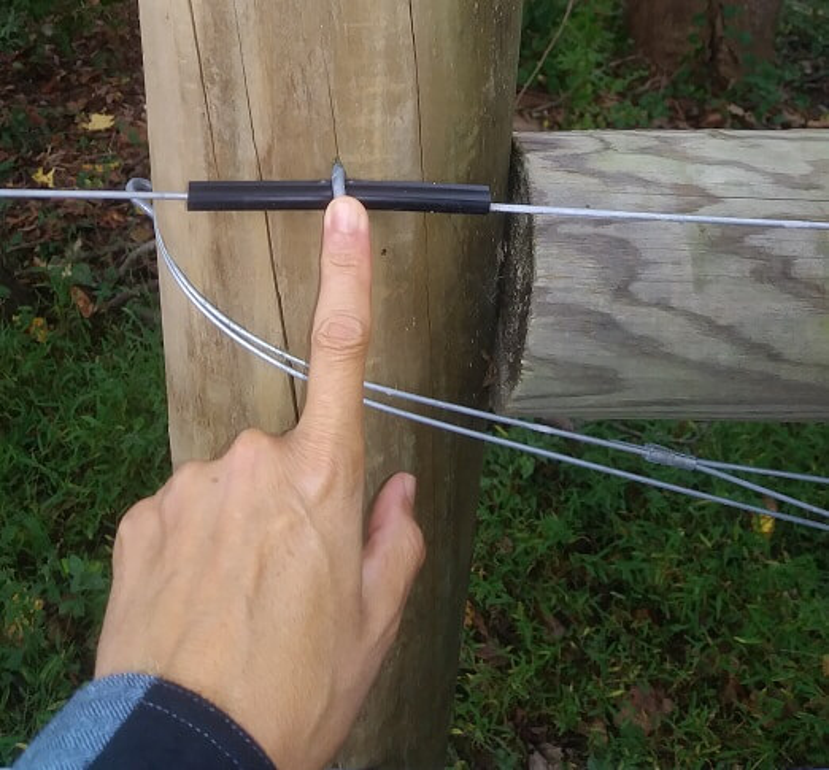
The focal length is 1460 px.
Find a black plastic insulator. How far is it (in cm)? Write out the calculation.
Position in the image: (324, 196)
Opposite edges: (188, 196), (489, 199)
Size in the image = √((489 − 188)² + (199 − 196)²) = 301 px
Physical size ≈ 10.5 cm
Distance from the camera = focal length × physical size / size in the image = 1460 × 10.5 / 301 = 50.9 cm
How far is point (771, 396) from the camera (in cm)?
56.7
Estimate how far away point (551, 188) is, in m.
0.553
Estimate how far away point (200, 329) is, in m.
0.556
